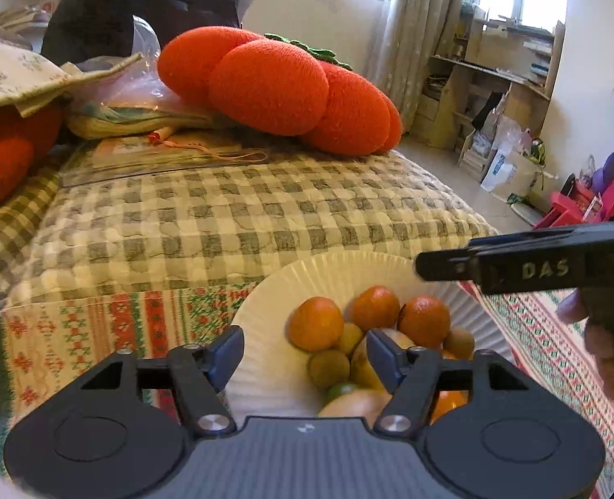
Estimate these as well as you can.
farther from lens, the surface at (332, 332) or the surface at (222, 498)	The surface at (332, 332)
farther from lens, the surface at (343, 128) or the surface at (301, 31)	The surface at (301, 31)
depth at the surface at (279, 46)	29 cm
the surface at (370, 185) camera range	34 cm
lens-to-surface at (222, 172) distance	31 cm
